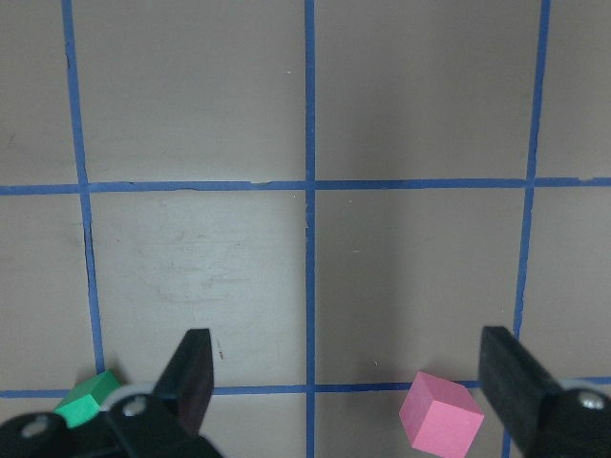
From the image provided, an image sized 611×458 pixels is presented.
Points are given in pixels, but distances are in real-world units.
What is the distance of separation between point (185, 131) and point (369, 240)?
8.97 inches

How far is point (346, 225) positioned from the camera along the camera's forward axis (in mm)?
488

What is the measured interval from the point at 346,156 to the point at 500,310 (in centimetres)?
25.2

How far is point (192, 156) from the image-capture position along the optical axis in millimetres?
468

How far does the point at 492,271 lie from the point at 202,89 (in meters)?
0.37

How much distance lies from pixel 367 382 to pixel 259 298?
16.2 cm

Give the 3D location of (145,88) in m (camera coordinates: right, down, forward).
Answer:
(-0.171, -0.142, 0.454)

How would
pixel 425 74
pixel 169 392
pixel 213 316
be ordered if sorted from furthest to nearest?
pixel 213 316
pixel 425 74
pixel 169 392

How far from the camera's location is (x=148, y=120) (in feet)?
1.51

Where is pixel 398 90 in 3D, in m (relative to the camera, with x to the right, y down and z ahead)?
(0.089, -0.143, 0.465)

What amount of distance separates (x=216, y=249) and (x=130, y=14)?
0.25 m

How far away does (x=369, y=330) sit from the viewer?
1.676ft

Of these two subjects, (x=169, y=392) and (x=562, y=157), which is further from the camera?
(x=562, y=157)

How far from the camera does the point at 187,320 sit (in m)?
0.50

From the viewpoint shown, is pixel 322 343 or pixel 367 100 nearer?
pixel 367 100

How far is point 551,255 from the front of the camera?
0.50m

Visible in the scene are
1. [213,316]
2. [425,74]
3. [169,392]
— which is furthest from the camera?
[213,316]

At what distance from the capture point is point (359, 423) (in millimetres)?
531

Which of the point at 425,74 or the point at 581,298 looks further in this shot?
the point at 581,298

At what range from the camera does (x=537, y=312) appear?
1.690 feet

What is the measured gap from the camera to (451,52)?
0.46m

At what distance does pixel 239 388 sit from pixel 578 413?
1.543 feet

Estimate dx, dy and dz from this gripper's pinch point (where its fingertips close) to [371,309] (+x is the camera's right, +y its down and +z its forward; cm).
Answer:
(5.5, 5.5, 34.7)

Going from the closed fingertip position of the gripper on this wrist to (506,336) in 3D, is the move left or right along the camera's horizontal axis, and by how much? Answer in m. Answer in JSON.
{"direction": "right", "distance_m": 0.046}

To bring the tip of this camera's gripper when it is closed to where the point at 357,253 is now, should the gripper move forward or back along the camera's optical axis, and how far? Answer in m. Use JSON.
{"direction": "forward", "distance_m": 0.335}

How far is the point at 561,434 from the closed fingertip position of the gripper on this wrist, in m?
0.08

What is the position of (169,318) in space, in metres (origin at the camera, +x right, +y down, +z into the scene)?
(-0.161, 0.101, 0.499)
